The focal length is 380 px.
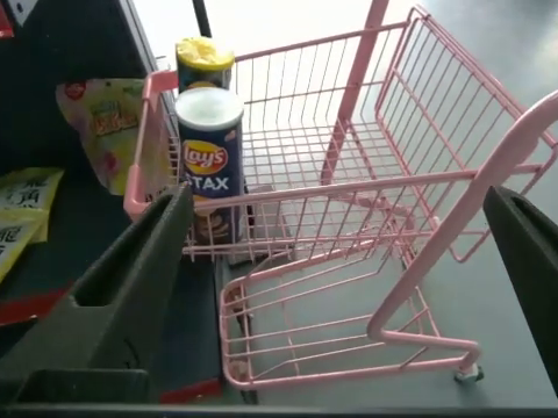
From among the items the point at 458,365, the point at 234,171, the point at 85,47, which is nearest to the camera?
the point at 234,171

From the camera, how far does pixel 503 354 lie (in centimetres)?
98.0

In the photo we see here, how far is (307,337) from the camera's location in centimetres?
106.1

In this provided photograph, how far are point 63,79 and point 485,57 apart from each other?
2219 mm

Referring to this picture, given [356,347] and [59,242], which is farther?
[356,347]

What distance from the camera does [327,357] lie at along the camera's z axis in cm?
100.3

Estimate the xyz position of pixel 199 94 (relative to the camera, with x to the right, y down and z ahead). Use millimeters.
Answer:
(-79, -115, 392)

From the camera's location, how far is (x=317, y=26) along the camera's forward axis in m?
2.40

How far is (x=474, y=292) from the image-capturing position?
43.10 inches

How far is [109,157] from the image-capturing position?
0.69 metres

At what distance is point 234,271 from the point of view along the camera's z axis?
120.1 centimetres

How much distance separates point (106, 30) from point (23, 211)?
0.34 meters

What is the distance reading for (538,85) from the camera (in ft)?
6.28

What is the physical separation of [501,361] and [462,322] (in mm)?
134

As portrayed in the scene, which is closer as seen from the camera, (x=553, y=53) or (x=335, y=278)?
(x=335, y=278)

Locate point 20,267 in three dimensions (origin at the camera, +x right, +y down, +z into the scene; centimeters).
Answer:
(-41.7, 9.5, 64.9)

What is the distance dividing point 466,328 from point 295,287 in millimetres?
501

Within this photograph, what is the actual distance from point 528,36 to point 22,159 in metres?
2.67

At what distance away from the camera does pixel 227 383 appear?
91.9cm

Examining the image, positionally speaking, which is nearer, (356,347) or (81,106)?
(81,106)

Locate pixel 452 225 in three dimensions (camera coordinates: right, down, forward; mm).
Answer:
(198, 20, 421)

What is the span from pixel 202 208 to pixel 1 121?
53.0cm

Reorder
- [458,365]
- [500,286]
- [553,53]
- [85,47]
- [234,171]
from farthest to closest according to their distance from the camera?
1. [553,53]
2. [500,286]
3. [458,365]
4. [85,47]
5. [234,171]
